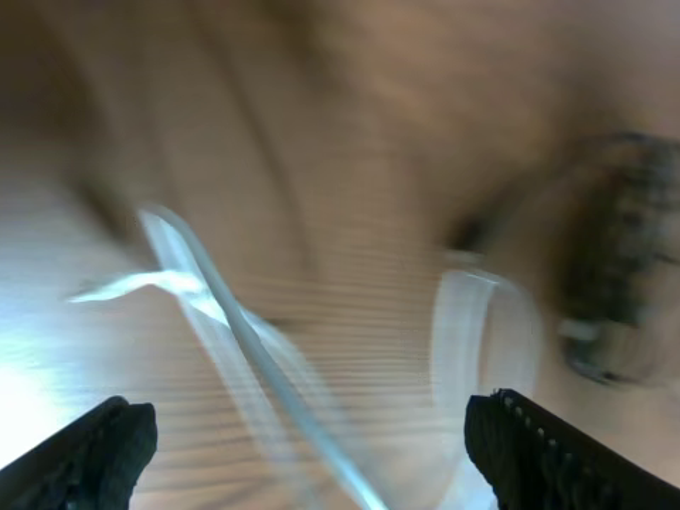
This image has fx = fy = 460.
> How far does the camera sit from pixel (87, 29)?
approx. 0.124 meters
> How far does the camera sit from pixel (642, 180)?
approx. 0.375 meters
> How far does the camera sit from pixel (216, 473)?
approx. 0.202 meters
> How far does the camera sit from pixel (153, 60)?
approx. 0.137 meters
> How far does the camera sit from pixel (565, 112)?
approx. 0.283 meters
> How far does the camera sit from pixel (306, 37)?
approx. 0.166 meters
